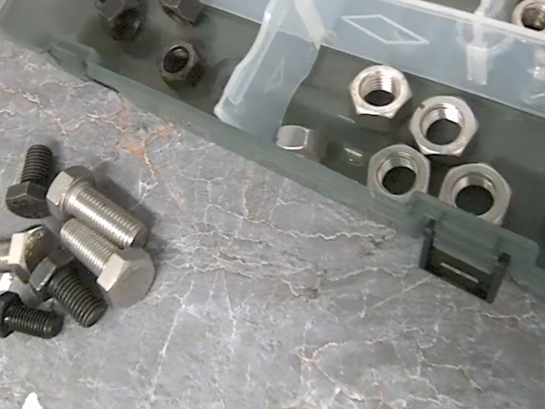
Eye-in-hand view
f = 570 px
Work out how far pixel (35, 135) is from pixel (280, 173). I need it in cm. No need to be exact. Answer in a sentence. The direct distance between pixel (35, 135) and pixel (280, 173) works out to 15 cm.
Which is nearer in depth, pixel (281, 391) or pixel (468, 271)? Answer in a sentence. Of pixel (281, 391) and pixel (468, 271), the lower depth value goes to pixel (468, 271).
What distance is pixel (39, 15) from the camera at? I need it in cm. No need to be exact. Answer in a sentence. The depth of pixel (39, 15) is 29 cm.
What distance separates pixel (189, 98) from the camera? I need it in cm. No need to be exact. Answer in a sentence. Looking through the camera, pixel (189, 98) is about 29 cm away.
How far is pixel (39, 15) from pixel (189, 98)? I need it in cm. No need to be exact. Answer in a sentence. Pixel (189, 98) lies at a distance from pixel (39, 15) of about 9 cm.
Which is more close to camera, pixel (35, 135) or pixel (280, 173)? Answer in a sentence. In the comparison between pixel (35, 135) and pixel (280, 173), the closer to the camera is pixel (280, 173).
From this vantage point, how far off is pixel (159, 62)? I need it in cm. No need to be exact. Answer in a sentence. From the viewpoint of this photo, pixel (159, 62) is 28 cm away.
